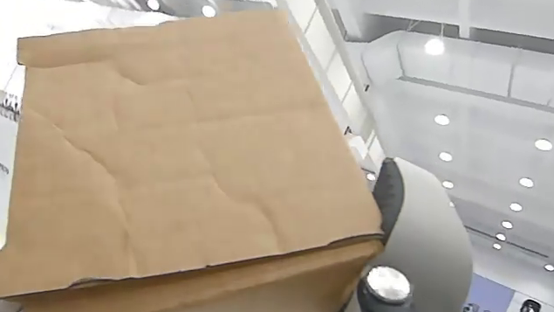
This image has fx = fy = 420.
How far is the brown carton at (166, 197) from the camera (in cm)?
9.5
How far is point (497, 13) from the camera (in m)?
3.351
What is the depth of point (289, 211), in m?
0.094
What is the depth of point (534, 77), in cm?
378.5
